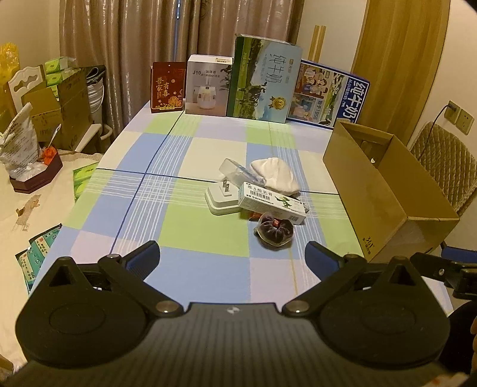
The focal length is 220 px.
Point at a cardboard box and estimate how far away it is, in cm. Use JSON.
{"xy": [399, 212], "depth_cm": 27.6}
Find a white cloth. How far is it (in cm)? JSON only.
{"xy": [274, 170], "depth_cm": 45.1}
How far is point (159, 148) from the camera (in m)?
0.53
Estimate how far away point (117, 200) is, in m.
0.39
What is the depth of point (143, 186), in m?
0.43
